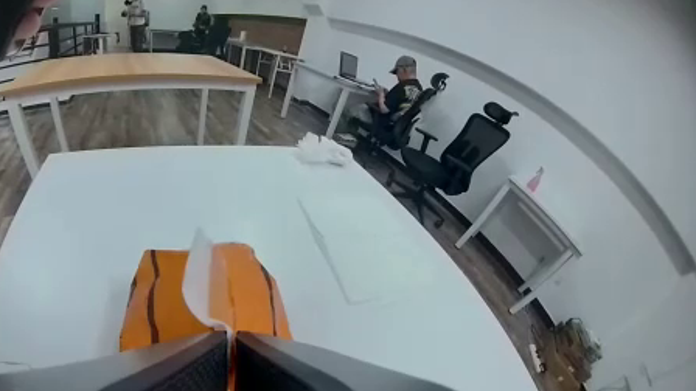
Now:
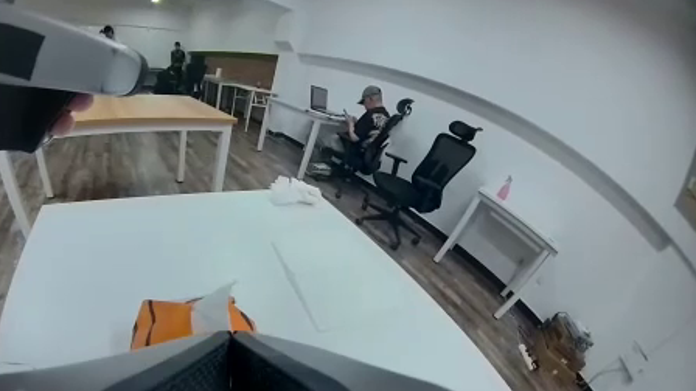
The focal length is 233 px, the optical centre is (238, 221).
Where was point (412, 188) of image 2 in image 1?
[440, 167]
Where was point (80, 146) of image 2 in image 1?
[98, 109]
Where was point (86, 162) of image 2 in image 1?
[104, 124]
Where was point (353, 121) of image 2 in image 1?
[383, 92]
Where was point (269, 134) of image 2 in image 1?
[294, 101]
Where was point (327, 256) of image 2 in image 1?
[358, 221]
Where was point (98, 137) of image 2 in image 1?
[116, 97]
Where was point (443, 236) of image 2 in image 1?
[467, 222]
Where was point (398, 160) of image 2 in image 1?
[428, 137]
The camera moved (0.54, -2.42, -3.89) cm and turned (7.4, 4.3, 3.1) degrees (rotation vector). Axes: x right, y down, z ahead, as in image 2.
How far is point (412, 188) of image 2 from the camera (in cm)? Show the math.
In image 1: (440, 167)
Lens distortion: too large to triangulate
Depth: about 164.8 cm
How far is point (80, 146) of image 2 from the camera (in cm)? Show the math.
In image 1: (98, 109)
Lens distortion: too large to triangulate
Depth: about 229.4 cm
